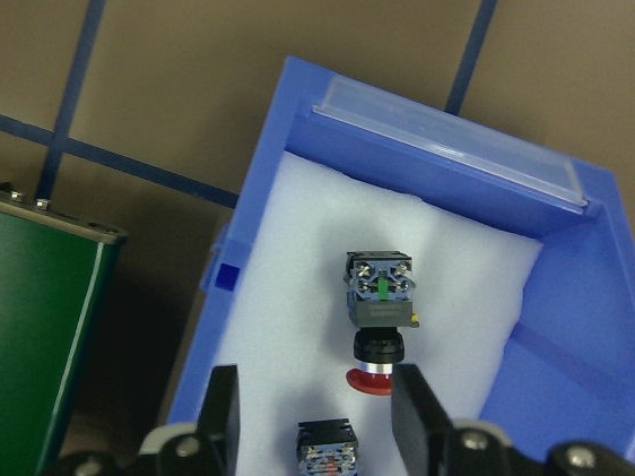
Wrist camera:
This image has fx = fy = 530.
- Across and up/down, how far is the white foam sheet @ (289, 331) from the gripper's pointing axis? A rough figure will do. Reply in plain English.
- The sideways and vertical offset from the gripper's axis to the white foam sheet @ (289, 331) is 4 mm to the left and 41 mm down.
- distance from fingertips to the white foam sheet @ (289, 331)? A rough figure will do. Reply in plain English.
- Straight-line range from the fingertips to the white foam sheet @ (289, 331): 171 mm.
